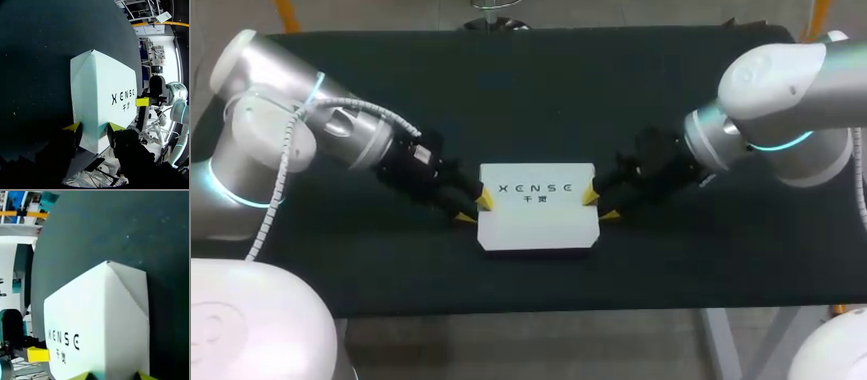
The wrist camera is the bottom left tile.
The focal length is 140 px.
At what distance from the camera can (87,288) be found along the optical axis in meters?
0.112

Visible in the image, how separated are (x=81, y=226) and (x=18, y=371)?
185.9cm

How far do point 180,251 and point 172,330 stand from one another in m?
0.061

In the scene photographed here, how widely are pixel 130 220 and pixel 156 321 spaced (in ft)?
0.359

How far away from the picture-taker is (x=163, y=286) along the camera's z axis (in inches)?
3.96

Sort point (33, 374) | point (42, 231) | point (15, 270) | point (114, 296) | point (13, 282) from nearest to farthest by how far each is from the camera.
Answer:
1. point (114, 296)
2. point (42, 231)
3. point (15, 270)
4. point (33, 374)
5. point (13, 282)

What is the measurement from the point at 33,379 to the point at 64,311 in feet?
7.099

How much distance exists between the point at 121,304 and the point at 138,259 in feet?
0.180

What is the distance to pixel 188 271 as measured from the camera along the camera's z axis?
3.29 inches

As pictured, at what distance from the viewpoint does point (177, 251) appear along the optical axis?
0.092 m

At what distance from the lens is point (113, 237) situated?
16.0cm

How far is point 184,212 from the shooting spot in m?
0.087

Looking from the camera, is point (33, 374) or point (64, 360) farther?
point (33, 374)

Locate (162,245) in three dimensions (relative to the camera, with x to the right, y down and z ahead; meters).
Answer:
(0.055, -0.037, 0.104)

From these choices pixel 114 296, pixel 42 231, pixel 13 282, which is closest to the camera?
pixel 114 296

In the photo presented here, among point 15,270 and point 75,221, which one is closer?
point 75,221

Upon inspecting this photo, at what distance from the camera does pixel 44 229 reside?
1.993 ft

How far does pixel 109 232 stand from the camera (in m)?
0.169

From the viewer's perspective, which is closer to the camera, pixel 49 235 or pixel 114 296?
pixel 114 296

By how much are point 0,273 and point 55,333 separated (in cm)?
337.1

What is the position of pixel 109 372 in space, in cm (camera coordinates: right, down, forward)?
(0.9, 5.9, 8.1)

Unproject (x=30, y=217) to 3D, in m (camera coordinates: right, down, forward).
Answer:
(-1.454, -1.624, 2.681)

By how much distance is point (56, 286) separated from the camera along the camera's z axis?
32.5 cm
